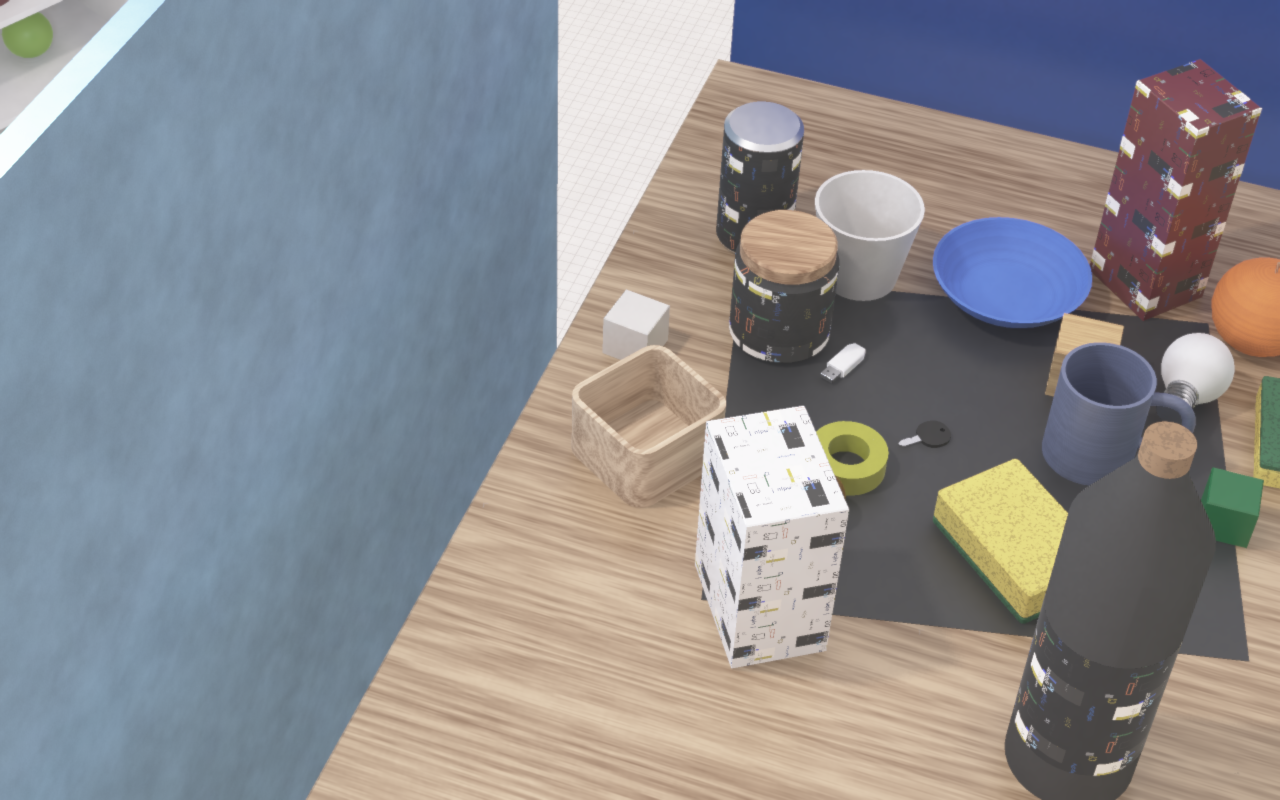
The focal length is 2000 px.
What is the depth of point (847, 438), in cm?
154.1
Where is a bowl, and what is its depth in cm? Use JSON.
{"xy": [1011, 272], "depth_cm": 169.9}
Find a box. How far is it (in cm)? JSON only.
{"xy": [769, 535], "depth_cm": 130.4}
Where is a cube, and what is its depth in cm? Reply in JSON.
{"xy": [1232, 505], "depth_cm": 147.3}
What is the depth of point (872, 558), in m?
1.476
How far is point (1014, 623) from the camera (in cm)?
143.7
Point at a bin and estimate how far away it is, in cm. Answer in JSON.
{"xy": [644, 418], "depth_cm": 156.5}
